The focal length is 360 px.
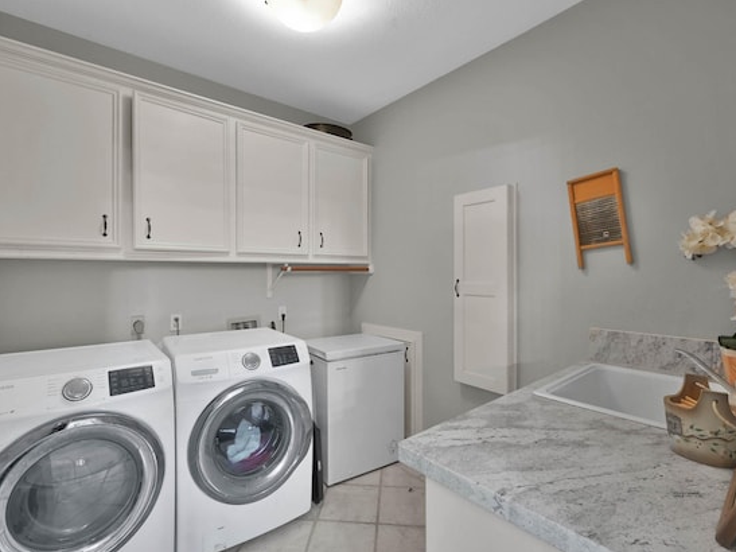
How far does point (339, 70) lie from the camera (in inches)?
91.8

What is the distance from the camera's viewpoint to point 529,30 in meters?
1.95

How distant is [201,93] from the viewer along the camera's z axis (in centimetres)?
243

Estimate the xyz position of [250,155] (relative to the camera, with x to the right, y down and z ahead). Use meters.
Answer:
(-0.76, -0.78, 2.34)

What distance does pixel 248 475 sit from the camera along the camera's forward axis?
72.0 inches

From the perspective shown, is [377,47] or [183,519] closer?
[183,519]

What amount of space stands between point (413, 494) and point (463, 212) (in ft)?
5.80

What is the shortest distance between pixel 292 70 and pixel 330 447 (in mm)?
2423

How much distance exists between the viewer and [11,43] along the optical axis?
5.23 feet

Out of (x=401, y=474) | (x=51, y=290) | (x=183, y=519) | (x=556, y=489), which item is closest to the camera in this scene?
(x=556, y=489)

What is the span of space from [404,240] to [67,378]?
2.07 m

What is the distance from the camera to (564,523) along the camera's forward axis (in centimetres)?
65

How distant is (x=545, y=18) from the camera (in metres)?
1.87

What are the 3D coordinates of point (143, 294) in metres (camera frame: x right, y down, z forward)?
(-1.39, 0.11, 2.23)

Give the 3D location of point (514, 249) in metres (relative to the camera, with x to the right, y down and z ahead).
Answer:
(0.82, -0.15, 2.03)

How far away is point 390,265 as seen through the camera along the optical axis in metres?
2.84

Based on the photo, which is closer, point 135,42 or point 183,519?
point 183,519

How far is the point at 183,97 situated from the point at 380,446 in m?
2.52

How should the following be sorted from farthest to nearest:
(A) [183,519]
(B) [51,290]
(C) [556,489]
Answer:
(B) [51,290], (A) [183,519], (C) [556,489]

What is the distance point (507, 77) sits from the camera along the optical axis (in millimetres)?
2059

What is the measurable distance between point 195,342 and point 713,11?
274cm

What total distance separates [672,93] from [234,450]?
253 cm

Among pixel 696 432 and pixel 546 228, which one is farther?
pixel 546 228
